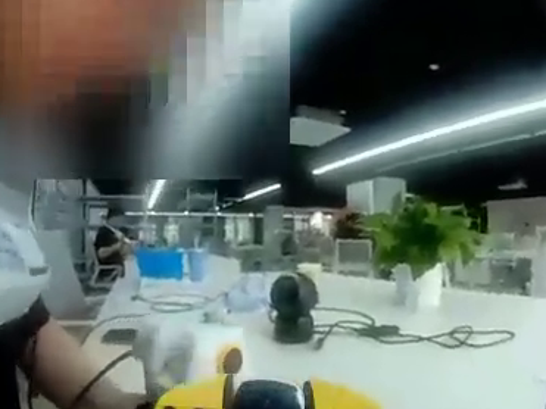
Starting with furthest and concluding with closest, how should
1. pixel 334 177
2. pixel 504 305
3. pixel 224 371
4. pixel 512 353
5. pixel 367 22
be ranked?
pixel 334 177, pixel 367 22, pixel 504 305, pixel 512 353, pixel 224 371

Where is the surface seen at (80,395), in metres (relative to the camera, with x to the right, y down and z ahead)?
(-0.194, 0.183, 0.221)

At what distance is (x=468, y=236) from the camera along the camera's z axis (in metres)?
0.72

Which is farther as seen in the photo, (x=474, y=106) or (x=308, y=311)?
(x=474, y=106)

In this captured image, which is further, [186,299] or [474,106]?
[474,106]

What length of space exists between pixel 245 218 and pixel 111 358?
5.14m

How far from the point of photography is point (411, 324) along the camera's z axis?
0.62 meters

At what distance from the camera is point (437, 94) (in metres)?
3.00

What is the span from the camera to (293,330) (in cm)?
56.1

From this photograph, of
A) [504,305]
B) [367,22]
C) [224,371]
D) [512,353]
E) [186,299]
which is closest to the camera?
[224,371]

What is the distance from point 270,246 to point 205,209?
4.434ft

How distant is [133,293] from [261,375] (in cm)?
81.3

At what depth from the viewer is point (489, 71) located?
2.35m

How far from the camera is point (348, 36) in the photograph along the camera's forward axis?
7.705 ft

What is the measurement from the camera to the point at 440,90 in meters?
2.91

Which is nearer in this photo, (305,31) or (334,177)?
(305,31)

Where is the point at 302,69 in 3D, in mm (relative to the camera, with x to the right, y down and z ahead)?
(289, -1370, 2945)

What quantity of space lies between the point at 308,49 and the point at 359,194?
113.52 inches

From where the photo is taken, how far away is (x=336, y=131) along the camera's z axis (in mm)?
3912

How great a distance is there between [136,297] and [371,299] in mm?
796

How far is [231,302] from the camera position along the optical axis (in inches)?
32.06

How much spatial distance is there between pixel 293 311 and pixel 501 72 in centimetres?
322.3

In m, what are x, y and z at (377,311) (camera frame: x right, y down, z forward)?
(0.280, 0.282, 0.765)
